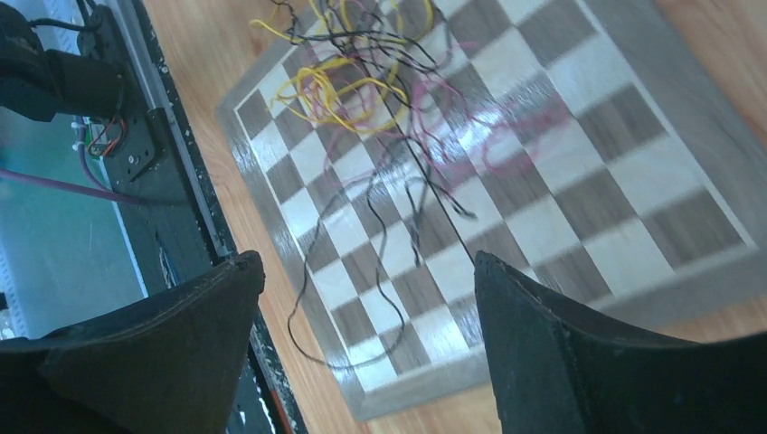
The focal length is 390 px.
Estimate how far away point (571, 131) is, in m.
0.206
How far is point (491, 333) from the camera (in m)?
0.122
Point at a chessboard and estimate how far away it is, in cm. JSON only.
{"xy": [598, 160], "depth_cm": 20.1}
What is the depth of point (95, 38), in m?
0.447
